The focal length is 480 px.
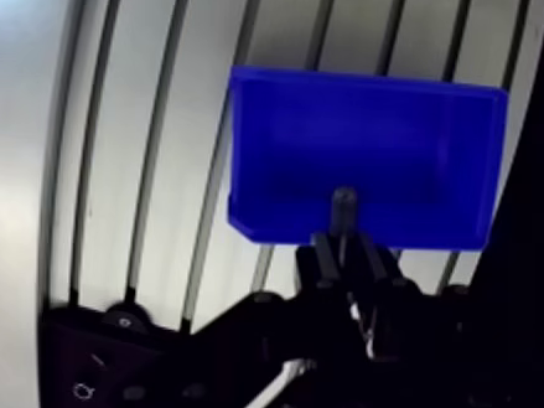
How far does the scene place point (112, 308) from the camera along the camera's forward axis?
0.37 metres

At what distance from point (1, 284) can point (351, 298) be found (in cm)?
33.3

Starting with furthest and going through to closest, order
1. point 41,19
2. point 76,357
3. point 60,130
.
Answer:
1. point 76,357
2. point 60,130
3. point 41,19

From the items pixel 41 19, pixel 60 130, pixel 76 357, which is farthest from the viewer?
pixel 76 357

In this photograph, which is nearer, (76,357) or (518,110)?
(518,110)

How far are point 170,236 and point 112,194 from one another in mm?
56

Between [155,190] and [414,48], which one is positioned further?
[155,190]

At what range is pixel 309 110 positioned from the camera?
1.092ft

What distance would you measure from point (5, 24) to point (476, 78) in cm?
35.7

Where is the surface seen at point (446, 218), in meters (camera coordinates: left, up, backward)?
(-0.121, -0.010, -0.315)

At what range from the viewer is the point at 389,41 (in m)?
0.33

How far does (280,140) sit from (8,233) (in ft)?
0.76

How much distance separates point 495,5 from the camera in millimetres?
311

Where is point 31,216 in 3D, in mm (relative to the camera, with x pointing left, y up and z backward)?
(189, -10, -341)

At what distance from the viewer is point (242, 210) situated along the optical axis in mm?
311

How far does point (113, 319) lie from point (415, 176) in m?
0.27

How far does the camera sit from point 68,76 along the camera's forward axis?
0.32m

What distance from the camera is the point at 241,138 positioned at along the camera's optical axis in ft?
1.01

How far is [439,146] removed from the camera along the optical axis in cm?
33.7

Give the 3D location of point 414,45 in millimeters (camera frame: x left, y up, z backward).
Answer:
(-104, 115, -321)

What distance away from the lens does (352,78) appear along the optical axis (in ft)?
0.84

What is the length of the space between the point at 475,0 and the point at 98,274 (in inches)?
14.46

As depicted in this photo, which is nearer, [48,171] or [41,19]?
[41,19]
